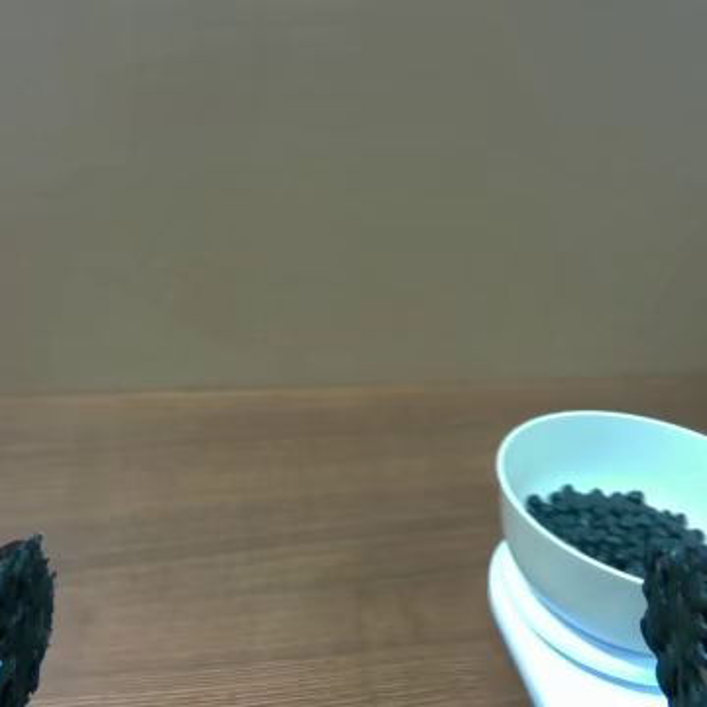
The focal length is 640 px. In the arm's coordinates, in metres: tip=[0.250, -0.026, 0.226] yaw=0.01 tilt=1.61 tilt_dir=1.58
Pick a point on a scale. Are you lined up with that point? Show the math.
Scale: at (578, 670)
Where the gripper would land if lowered vertically: below the picture
Gap right in the picture ≈ 0.122 m
Gap up in the picture ≈ 0.163 m
Picture right, in the arm's axes = (cos(yaw), sin(yaw)) = (cos(0.01), sin(0.01)) = (1.000, 0.010)
Picture up, in the arm's axes = (-sin(yaw), cos(yaw)) = (-0.010, 1.000)
Move = gap right × picture right + gap up × picture up = 0.122 × (1.000, 0.010) + 0.163 × (-0.010, 1.000) = (0.120, 0.164) m
Goal = tip + move = (0.250, -0.026) + (0.120, 0.164) = (0.370, 0.138) m
Distance to move = √(0.120² + 0.164²) = 0.203 m
Lined up (within 0.02 m)? 0.203 ≥ 0.02, so no
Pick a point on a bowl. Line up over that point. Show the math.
Bowl: at (621, 452)
Where the gripper would land if lowered vertically: below the picture
Gap right in the picture ≈ 0.180 m
Gap up in the picture ≈ 0.291 m
Picture right, in the arm's axes = (cos(yaw), sin(yaw)) = (cos(0.01), sin(0.01)) = (1.000, 0.010)
Picture up, in the arm's axes = (-sin(yaw), cos(yaw)) = (-0.010, 1.000)
Move = gap right × picture right + gap up × picture up = 0.180 × (1.000, 0.010) + 0.291 × (-0.010, 1.000) = (0.177, 0.293) m
Goal = tip + move = (0.250, -0.026) + (0.177, 0.293) = (0.427, 0.267) m
Distance to move = √(0.177² + 0.293²) = 0.342 m
Lined up already (within 0.02 m)? 0.342 ≥ 0.02, so no
